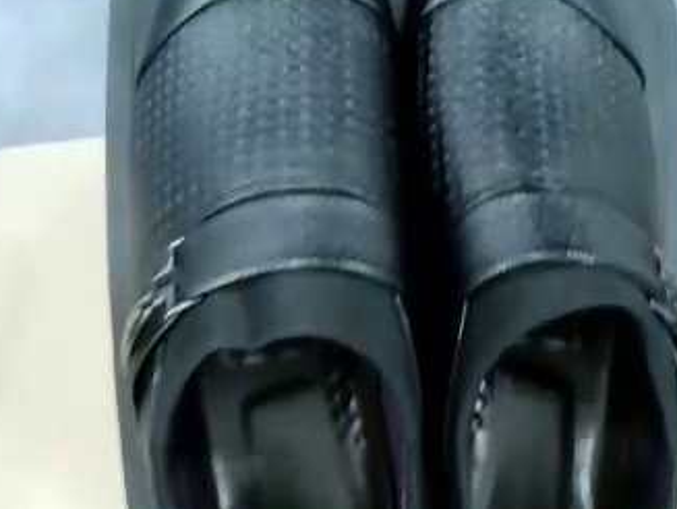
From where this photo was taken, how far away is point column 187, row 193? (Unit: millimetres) around 189 mm
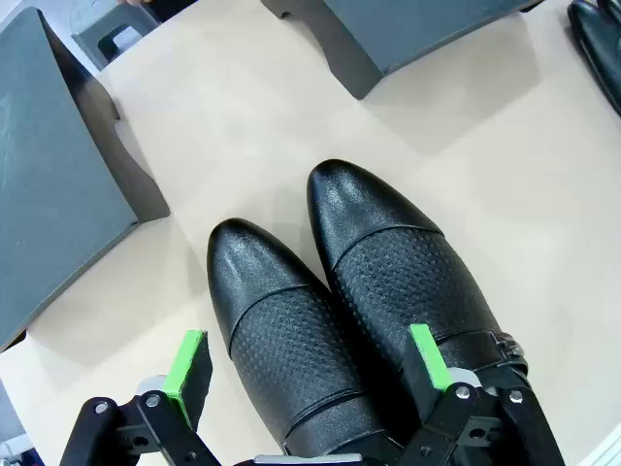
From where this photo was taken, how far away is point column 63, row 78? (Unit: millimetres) around 200 mm
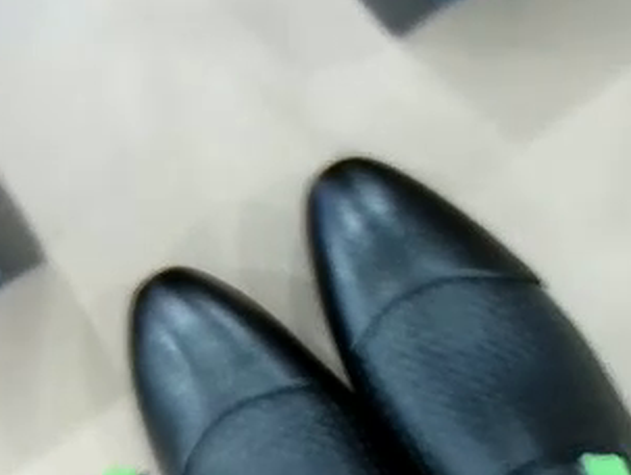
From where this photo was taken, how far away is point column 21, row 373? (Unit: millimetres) around 312 mm
